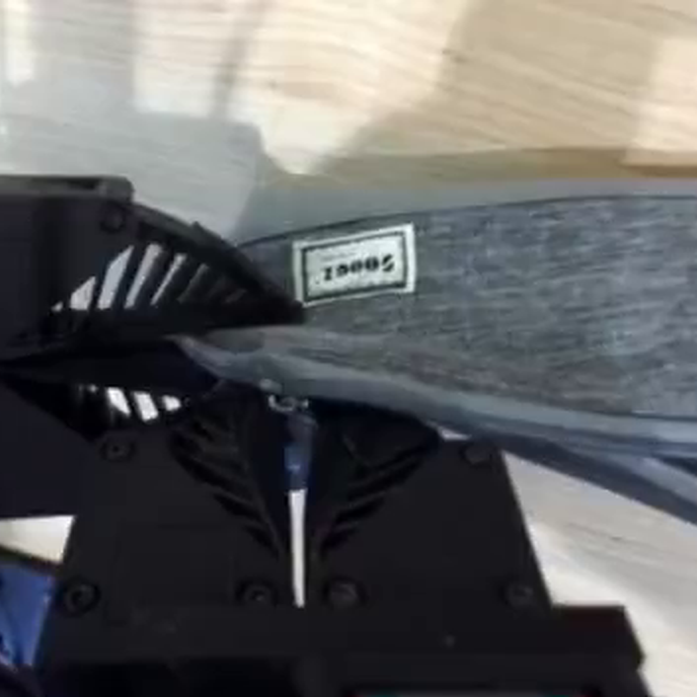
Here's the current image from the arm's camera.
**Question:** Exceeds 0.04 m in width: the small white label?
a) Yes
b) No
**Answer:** b

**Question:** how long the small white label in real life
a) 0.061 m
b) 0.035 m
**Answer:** b

